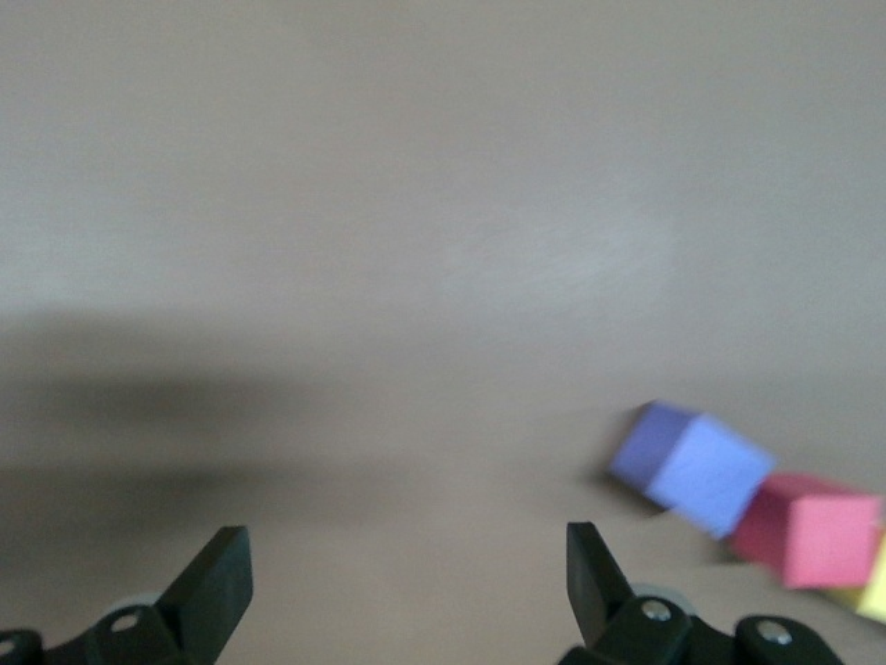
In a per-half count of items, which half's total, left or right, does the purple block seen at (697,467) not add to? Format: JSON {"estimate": "left"}
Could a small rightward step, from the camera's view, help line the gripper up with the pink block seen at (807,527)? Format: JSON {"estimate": "yes"}
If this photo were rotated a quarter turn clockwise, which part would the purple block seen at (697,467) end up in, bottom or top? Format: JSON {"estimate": "bottom"}
